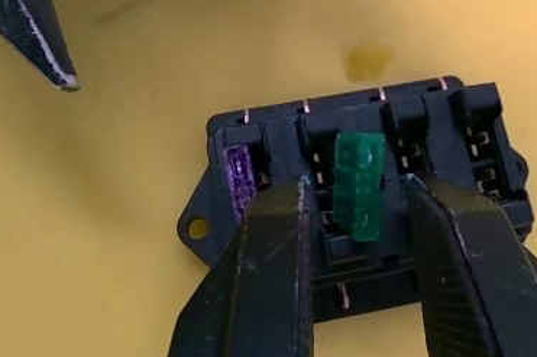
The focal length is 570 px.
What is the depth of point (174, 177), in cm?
13.6
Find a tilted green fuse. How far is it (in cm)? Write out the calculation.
Location: (356, 182)
Edge pixels: (354, 240), (361, 132)
Span in pixels = sqrt((361 - 354)^2 + (240 - 132)^2) = 108 px
Physical span ≈ 2.1 cm
Depth = focal length * physical span / span in pixels = 570 * 2.1 / 108 = 11.1 cm
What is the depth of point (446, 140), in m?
0.120
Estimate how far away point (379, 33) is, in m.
0.152
